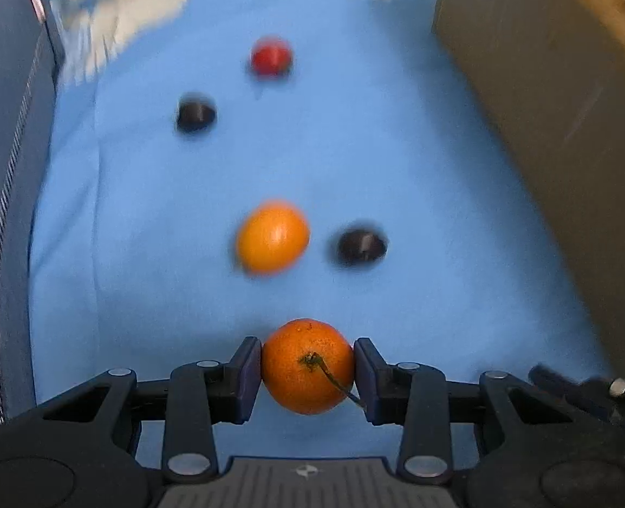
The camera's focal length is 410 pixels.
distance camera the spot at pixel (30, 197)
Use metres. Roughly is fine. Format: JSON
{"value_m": 0.25}
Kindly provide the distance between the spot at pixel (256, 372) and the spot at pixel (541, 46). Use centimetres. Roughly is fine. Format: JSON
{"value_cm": 23}
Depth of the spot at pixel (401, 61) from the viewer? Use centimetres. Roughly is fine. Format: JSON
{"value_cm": 30}
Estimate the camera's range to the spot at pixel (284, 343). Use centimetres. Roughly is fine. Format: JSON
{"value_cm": 14}
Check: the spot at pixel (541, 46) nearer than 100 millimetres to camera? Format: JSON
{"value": false}
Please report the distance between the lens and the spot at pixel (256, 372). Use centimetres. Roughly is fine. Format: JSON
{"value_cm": 13}
